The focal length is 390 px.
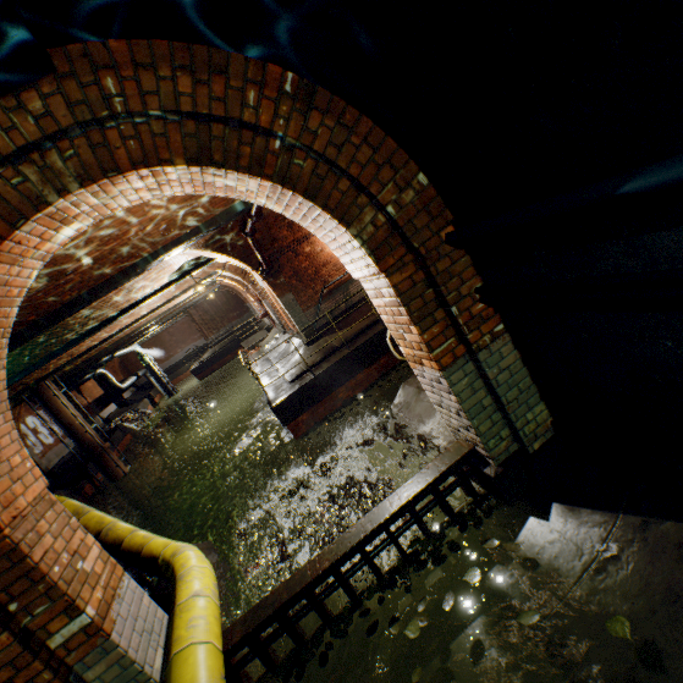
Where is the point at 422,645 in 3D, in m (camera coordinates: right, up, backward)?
(0.66, -2.49, -3.18)

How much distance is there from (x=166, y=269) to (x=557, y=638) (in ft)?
37.0

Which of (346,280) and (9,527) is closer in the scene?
(9,527)

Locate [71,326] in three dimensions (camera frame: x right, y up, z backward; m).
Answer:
(-7.25, 0.39, -10.49)

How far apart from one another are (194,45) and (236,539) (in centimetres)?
590

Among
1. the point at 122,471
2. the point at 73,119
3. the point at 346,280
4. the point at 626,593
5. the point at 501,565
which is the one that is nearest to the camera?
the point at 73,119

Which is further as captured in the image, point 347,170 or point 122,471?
point 122,471

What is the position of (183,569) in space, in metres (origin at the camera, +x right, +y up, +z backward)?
(-1.61, -2.33, -3.97)

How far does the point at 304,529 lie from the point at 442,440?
253cm

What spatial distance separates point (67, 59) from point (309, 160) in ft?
4.96

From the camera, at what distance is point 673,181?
5.09 feet

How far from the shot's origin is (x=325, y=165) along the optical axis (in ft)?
9.50

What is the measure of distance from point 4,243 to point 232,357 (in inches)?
1304

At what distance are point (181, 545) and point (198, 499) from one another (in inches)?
776

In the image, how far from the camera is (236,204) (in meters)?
7.56

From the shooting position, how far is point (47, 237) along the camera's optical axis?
9.12 ft

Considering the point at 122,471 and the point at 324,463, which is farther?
the point at 122,471

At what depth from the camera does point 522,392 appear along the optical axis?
11.3 feet

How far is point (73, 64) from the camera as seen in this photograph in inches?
90.4

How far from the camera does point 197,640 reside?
120 inches

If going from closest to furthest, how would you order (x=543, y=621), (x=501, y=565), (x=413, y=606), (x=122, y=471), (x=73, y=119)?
(x=73, y=119), (x=543, y=621), (x=501, y=565), (x=413, y=606), (x=122, y=471)

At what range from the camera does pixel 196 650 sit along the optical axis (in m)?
2.97

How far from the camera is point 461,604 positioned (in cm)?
330
